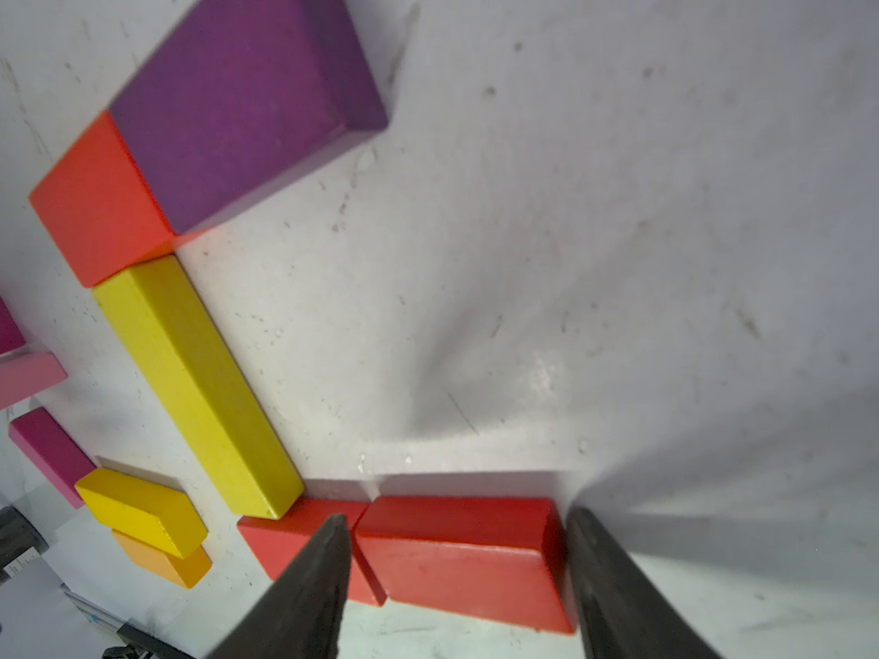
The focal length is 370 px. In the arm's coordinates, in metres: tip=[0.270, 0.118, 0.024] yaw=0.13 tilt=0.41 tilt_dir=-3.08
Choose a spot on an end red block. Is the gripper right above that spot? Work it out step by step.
End red block: at (465, 554)
Where the gripper would land: (463, 521)
Gap right in the picture: about 0.002 m
Gap up in the picture: about -0.006 m
Picture right, in the arm's axes = (cos(yaw), sin(yaw)) = (cos(0.13), sin(0.13)) = (0.992, 0.130)
Picture up, in the arm's axes = (-sin(yaw), cos(yaw)) = (-0.130, 0.992)
Move = gap right * picture right + gap up * picture up = 0.002 * (0.992, 0.130) + (-0.006) * (-0.130, 0.992) = (0.003, -0.006) m
Target = tip + move = (0.270, 0.118) + (0.003, -0.006) = (0.273, 0.112) m
Distance to move = sqrt(0.003^2 + (-0.006)^2) = 0.007 m
Lined up (within 0.02 m)? 0.007 < 0.02, so yes
